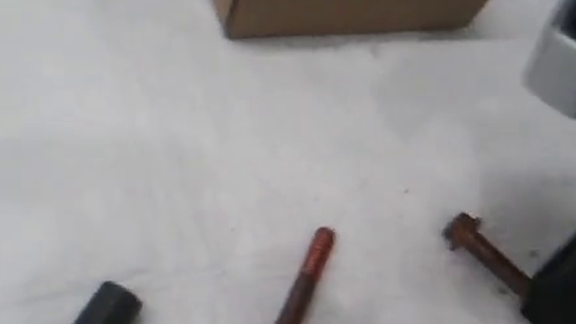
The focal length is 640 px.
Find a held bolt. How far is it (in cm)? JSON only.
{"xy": [484, 253], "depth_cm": 30.2}
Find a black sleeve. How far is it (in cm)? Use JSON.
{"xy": [99, 323], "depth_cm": 23.2}
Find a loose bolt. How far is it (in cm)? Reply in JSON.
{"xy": [294, 306], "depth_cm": 26.4}
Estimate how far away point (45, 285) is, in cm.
24.5
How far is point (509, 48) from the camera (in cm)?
38.5
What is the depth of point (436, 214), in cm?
31.8
